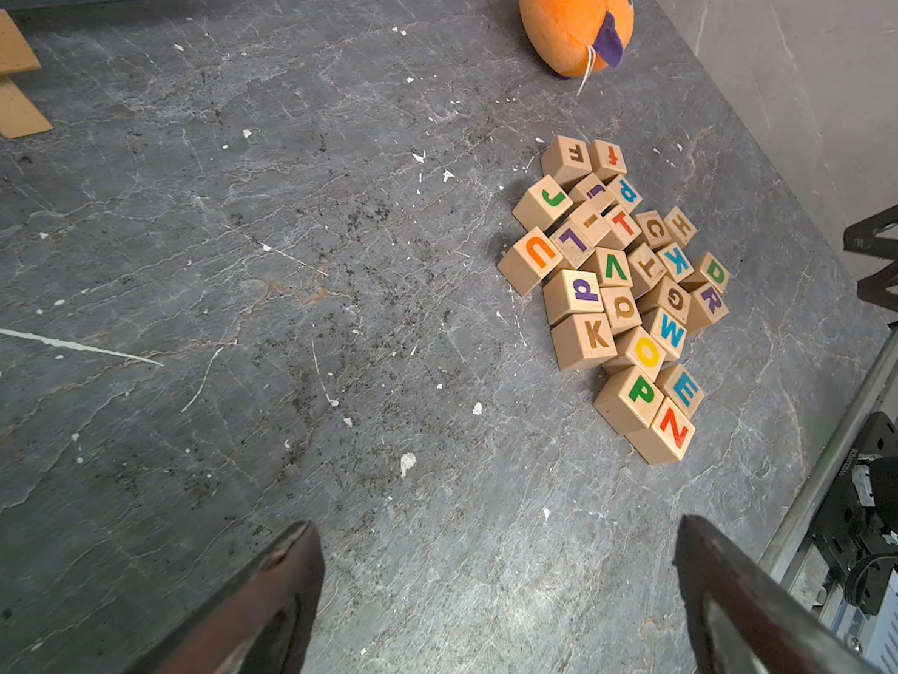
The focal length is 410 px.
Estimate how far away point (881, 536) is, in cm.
35.4
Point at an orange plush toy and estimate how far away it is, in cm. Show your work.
Location: (574, 2)
Endpoints: (523, 24), (633, 24)
Size in pixels = 633 - 523 = 110 px
Actual size ≈ 10.2 cm
Distance = focal length * actual size / size in pixels = 410 * 10.2 / 110 = 38.0 cm
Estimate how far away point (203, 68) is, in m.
0.263
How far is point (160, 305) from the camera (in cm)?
20.4
